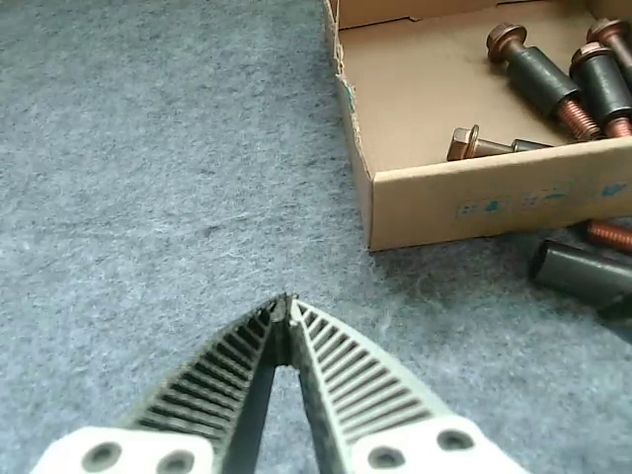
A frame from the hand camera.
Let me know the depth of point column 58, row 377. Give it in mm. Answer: 179 mm.
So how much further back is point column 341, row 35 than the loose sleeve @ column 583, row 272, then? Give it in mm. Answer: 96 mm.
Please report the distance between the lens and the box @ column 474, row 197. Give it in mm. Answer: 159 mm.
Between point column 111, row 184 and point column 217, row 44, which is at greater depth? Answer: Point column 217, row 44.
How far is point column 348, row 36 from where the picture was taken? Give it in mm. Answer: 258 mm.
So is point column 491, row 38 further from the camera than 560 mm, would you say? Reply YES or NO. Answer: NO.
